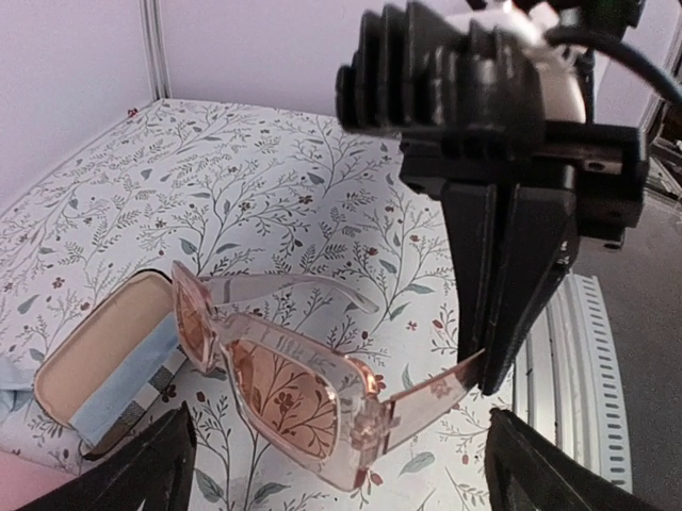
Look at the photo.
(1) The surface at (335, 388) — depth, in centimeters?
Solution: I'd say 8.5 cm.
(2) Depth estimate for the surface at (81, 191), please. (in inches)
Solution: It's 17.4 in away.
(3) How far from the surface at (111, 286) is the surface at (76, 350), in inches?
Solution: Looks like 4.2 in.
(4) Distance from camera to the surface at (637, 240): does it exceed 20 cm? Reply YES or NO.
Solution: YES
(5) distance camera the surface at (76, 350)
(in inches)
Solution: 9.1 in from the camera.
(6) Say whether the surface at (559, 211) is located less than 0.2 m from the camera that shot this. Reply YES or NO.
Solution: YES
